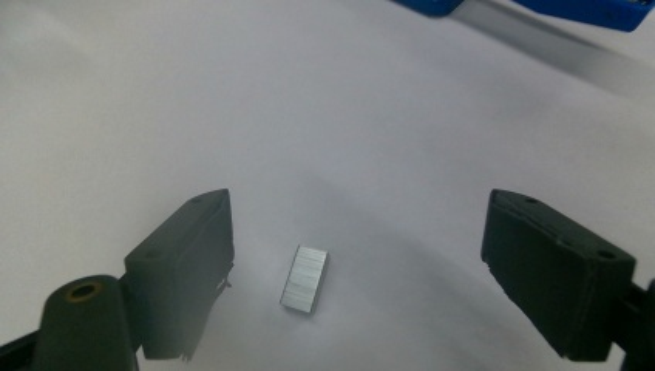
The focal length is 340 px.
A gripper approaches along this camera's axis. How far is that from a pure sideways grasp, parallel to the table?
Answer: about 63 degrees
